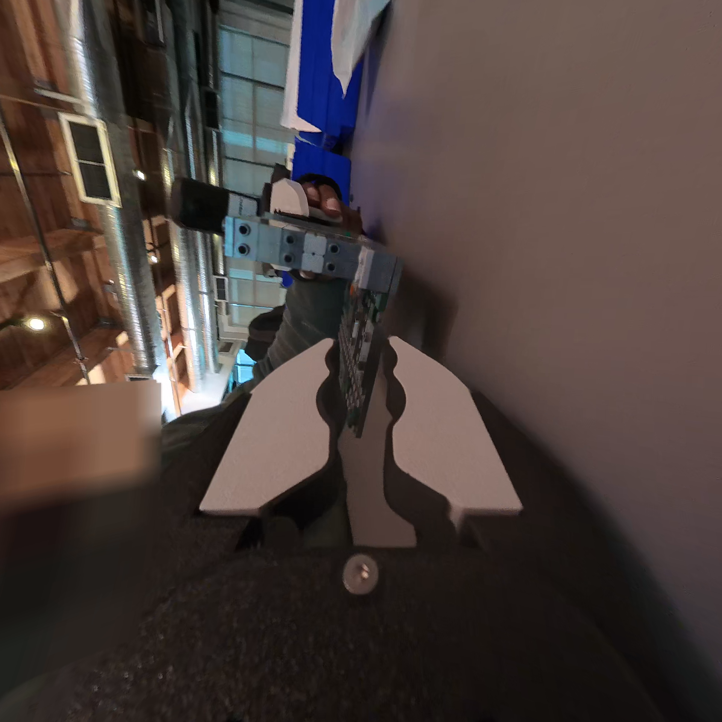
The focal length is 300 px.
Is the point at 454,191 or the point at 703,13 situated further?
the point at 454,191

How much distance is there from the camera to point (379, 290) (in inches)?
5.47

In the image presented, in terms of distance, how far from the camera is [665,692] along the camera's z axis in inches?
1.62

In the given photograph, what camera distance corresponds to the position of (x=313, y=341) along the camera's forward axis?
0.436 meters

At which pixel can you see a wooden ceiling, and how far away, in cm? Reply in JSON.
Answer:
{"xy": [35, 164], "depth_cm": 301.0}

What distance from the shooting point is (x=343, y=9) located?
333 millimetres

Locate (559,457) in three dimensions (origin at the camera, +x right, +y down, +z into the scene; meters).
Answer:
(0.056, 0.027, 0.085)

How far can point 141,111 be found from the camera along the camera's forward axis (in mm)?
4306

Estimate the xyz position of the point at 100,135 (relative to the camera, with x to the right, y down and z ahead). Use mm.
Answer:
(-2365, -2041, 2747)

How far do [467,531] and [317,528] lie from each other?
31.2 centimetres

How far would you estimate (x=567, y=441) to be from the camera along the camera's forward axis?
0.083m

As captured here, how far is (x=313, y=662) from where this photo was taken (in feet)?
0.134

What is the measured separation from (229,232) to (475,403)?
117mm

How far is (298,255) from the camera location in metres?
0.136

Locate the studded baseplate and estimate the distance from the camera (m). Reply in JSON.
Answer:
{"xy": [357, 375], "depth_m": 0.160}

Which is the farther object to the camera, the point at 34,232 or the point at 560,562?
the point at 34,232

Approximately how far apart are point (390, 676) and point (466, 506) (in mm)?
32

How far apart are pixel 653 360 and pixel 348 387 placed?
0.441 feet

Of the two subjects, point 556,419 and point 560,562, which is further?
point 556,419
